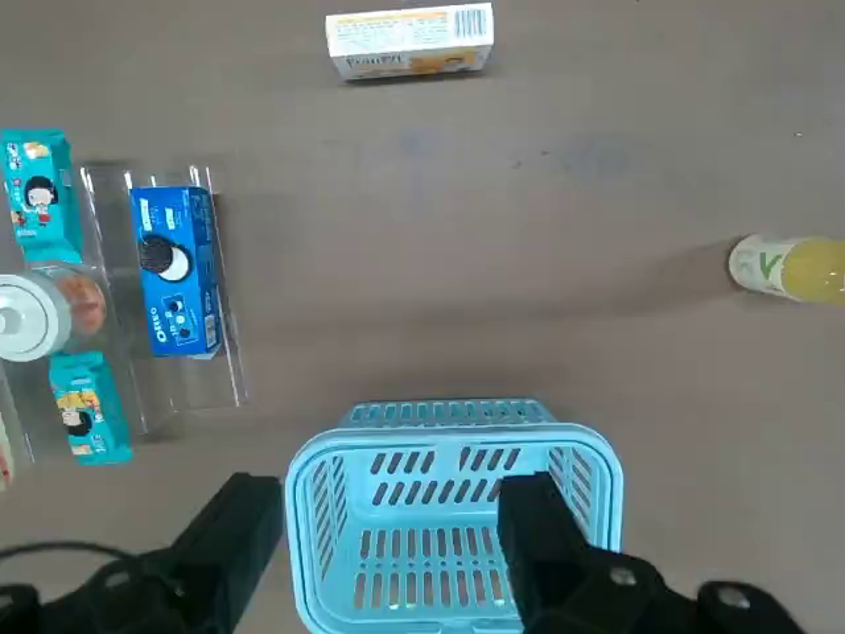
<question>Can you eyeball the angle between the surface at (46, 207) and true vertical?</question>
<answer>86 degrees</answer>
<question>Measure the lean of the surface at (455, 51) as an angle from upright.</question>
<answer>3 degrees</answer>
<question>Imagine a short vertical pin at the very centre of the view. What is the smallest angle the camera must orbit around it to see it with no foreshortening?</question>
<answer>79 degrees</answer>
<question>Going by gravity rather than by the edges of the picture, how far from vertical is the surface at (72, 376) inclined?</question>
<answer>86 degrees</answer>
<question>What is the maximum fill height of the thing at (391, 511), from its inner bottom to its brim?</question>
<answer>180 mm</answer>
